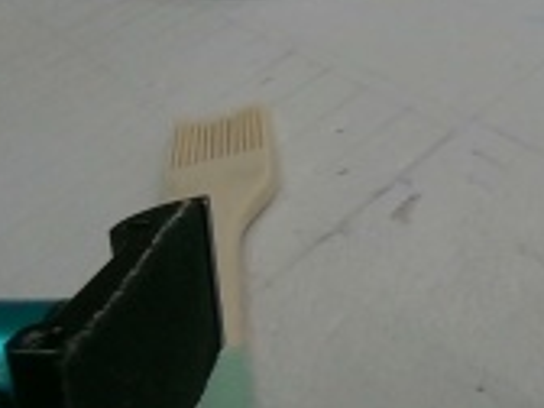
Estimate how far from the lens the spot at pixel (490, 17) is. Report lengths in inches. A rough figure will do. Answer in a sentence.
The distance between the lens and the spot at pixel (490, 17) is 9 inches.
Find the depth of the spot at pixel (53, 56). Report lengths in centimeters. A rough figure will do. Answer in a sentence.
The spot at pixel (53, 56) appears at a camera distance of 30 centimeters.
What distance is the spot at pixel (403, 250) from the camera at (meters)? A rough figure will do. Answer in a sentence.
Looking through the camera, the spot at pixel (403, 250) is about 0.18 meters away.
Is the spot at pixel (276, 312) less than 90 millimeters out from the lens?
No.
